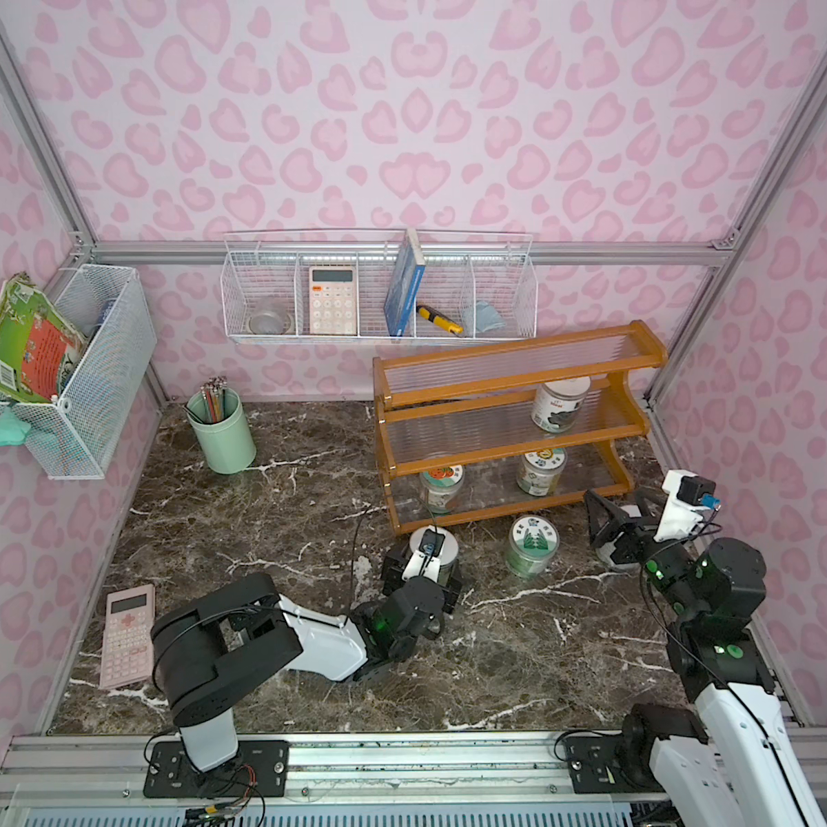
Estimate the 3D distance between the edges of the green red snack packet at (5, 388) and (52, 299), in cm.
16.6
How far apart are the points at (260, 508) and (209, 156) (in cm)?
64.0
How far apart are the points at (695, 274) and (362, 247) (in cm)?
67.2
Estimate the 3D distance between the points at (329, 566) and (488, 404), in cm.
42.6
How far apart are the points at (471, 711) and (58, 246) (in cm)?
103.9
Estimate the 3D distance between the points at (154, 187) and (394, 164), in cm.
42.1
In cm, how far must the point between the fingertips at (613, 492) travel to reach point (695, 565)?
17.4
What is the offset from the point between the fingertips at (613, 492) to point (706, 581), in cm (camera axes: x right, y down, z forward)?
2.1, 8.0, -18.1
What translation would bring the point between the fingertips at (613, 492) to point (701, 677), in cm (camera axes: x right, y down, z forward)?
0.1, 17.6, -20.4
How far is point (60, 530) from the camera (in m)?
0.911
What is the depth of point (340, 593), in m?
0.928
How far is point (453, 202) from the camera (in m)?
0.930
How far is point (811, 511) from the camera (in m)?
0.839
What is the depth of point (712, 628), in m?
0.584
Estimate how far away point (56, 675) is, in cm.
88.4
